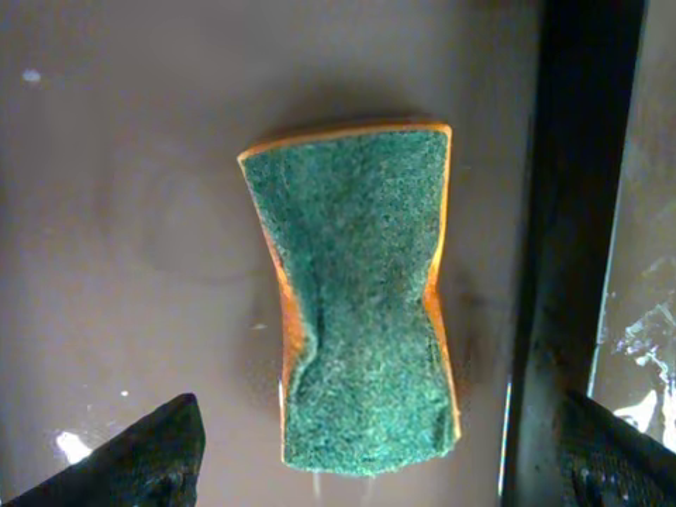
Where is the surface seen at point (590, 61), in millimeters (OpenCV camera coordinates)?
(61, -46, 104)

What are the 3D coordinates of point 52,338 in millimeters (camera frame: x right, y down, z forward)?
(-88, 27, 150)

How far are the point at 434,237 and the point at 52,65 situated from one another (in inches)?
4.47

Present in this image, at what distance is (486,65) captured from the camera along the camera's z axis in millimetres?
125

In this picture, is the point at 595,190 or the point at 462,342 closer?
the point at 595,190

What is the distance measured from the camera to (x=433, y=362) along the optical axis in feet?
0.408

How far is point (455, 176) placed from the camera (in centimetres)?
13.2

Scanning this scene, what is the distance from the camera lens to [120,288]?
146 mm

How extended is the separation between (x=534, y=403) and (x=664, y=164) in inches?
3.27

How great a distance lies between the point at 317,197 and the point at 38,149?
0.275ft

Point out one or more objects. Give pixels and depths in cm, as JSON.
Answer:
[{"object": "sponge", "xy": [358, 331], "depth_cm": 12.1}]

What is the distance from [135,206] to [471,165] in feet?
0.324

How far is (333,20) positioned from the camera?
0.125 meters

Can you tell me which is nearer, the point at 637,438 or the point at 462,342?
the point at 637,438

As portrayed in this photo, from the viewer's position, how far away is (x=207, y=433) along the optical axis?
156 millimetres

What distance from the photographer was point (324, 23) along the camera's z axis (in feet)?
0.410

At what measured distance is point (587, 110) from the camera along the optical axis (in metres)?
0.105
